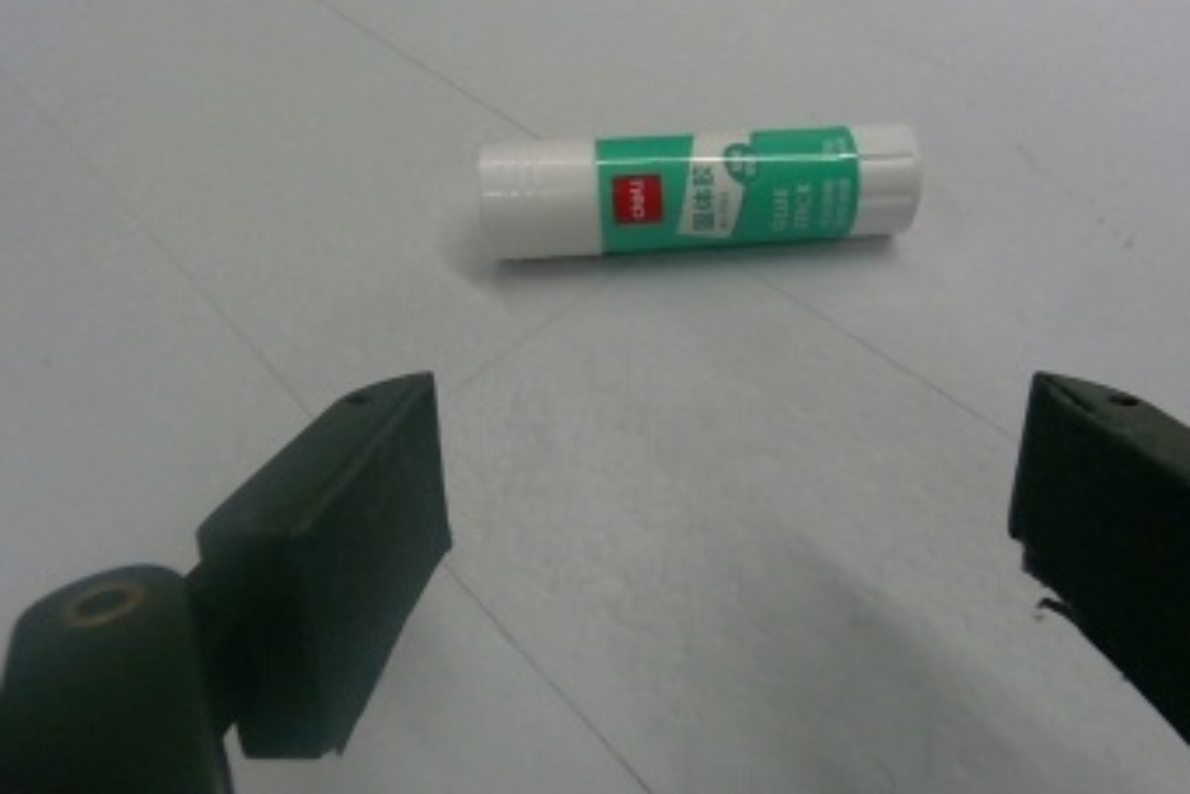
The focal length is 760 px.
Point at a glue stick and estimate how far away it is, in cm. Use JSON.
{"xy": [768, 187], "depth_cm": 16.4}
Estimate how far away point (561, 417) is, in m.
0.152
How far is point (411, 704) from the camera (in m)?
0.120
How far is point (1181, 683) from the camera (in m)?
0.071
